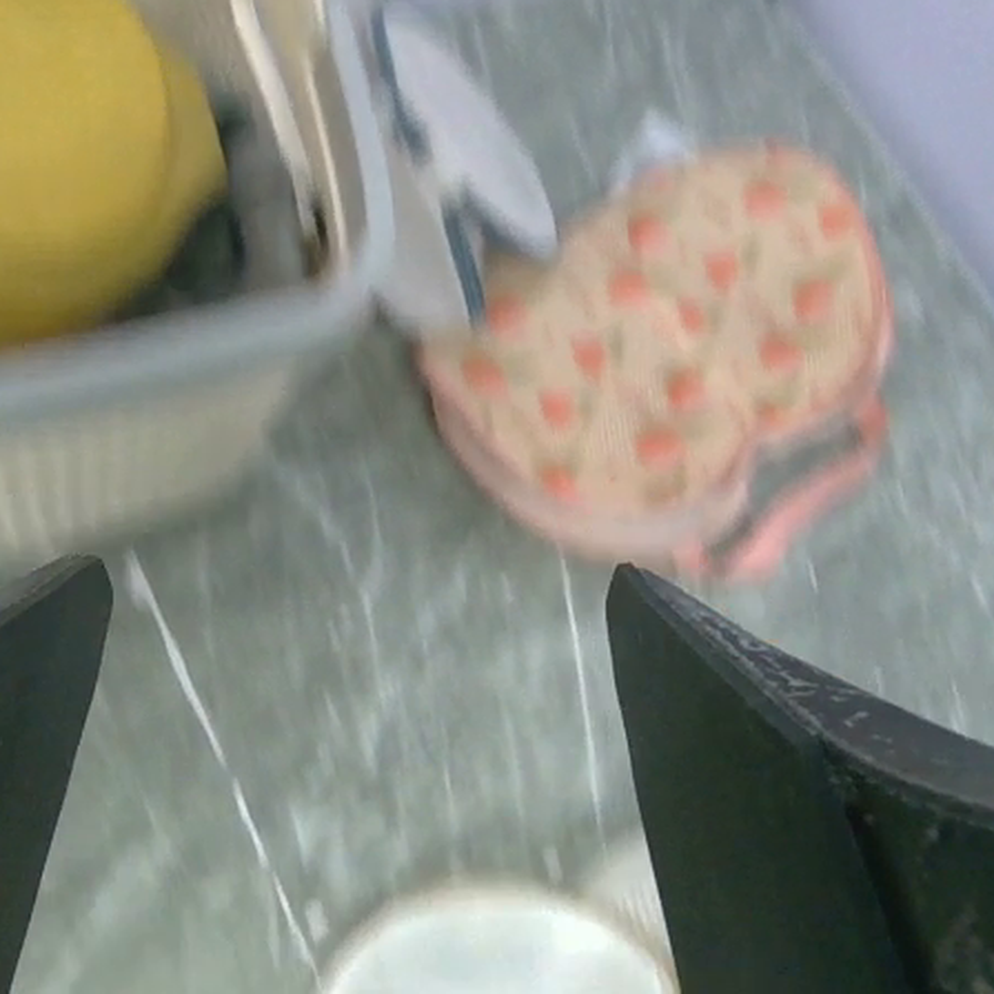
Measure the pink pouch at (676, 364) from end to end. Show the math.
True size: about 22.1 cm
Opposite edges: (589, 217), (786, 549)
Apparent size = sqrt((786 - 589)^2 + (549 - 217)^2) = 386 px
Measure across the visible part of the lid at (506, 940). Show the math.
True size: about 12.0 cm
Opposite edges: (349, 940), (637, 940)
Apparent size = 637 - 349 = 288 px
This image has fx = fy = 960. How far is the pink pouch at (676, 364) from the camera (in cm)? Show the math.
Depth = focal length * true size / apparent size = 960 * 22.1 / 386 = 55.0 cm
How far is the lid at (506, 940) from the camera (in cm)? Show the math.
Depth = focal length * true size / apparent size = 960 * 12.0 / 288 = 40.0 cm
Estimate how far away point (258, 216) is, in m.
0.36
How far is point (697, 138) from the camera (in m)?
0.65
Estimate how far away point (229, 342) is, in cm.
27.1
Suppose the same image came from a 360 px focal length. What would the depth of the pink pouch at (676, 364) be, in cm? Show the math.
Depth = focal length * true size / apparent size = 360 * 22.1 / 386 = 20.6 cm
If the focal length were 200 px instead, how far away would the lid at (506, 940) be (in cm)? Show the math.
Depth = focal length * true size / apparent size = 200 * 12.0 / 288 = 8.3 cm
